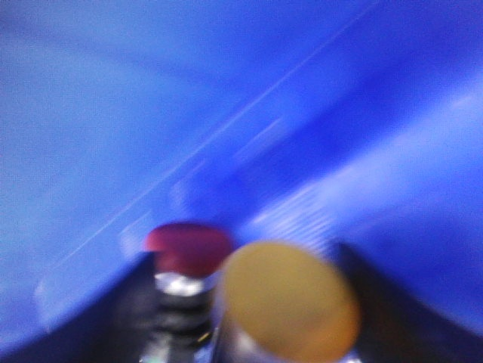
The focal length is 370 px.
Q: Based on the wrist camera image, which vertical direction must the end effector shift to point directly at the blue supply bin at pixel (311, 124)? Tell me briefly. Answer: Up, toward the blue supply bin at pixel (311, 124).
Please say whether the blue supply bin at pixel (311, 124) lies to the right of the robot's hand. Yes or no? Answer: yes
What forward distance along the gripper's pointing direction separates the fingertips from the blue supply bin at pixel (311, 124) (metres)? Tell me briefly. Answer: 0.050 m along the approach axis.
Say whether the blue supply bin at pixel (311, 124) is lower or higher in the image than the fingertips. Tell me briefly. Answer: The blue supply bin at pixel (311, 124) is higher in the image.
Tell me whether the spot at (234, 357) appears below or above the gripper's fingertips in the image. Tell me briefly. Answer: The spot at (234, 357) appears below the gripper's fingertips in the image.
